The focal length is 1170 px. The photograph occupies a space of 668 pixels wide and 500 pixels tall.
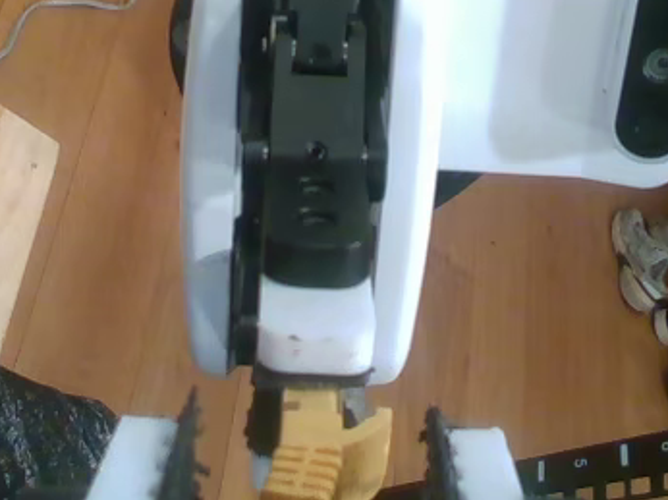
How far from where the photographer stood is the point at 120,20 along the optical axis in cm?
218.7

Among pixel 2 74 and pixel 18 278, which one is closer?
pixel 18 278

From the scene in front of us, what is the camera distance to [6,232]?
2.405 ft

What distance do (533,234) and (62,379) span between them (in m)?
1.646

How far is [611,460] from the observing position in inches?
22.56

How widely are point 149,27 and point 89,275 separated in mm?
549

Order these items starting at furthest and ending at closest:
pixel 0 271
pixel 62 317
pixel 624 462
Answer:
pixel 62 317, pixel 0 271, pixel 624 462

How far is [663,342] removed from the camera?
3.619 m

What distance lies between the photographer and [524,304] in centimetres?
304.1

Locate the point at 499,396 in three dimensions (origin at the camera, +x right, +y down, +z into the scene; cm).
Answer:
(39.3, 34.8, 283.1)

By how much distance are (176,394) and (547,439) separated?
121.8cm

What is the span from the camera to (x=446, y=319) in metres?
2.755

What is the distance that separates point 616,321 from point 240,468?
1645 millimetres

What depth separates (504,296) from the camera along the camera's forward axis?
2974mm

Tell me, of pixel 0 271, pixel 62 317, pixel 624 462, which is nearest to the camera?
pixel 624 462

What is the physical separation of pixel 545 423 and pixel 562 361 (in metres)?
0.220

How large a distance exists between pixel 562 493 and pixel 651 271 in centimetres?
316.0

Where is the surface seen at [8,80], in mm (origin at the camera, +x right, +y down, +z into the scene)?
(-541, -283, 1942)

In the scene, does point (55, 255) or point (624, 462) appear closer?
point (624, 462)

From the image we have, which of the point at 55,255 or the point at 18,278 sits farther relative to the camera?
the point at 55,255

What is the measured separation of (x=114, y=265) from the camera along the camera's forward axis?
2.012m

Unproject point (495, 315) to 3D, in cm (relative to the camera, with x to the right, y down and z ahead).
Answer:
(39.7, 16.1, 291.5)

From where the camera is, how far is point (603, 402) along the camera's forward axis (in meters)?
3.216
